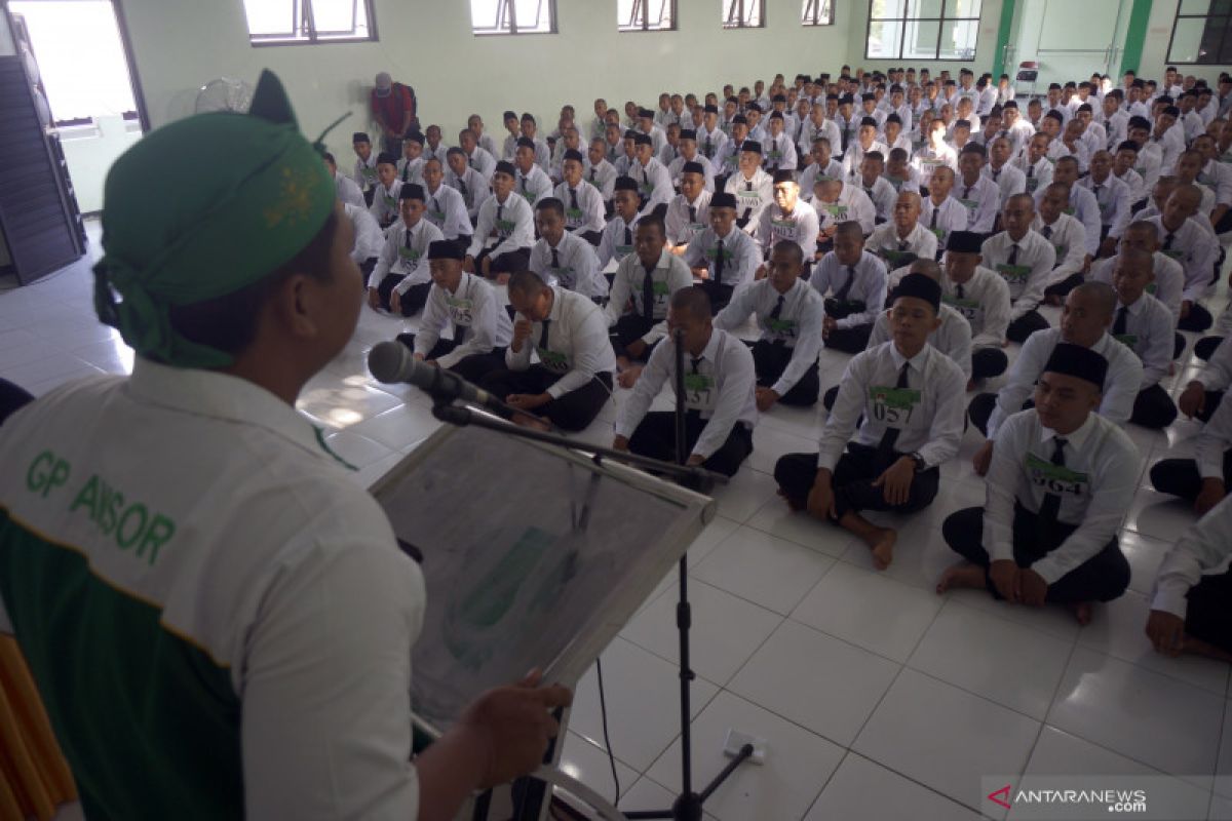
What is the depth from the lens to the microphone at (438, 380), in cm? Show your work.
Edges: (376, 344), (508, 418)
Physical span across the line of sight ≈ 20.8 cm
Apparent span = √((508 - 376)² + (418 - 344)²) = 151 px
Focal length ≈ 790 px
Depth = focal length · physical span / apparent span = 790 · 20.8 / 151 = 108.8 cm
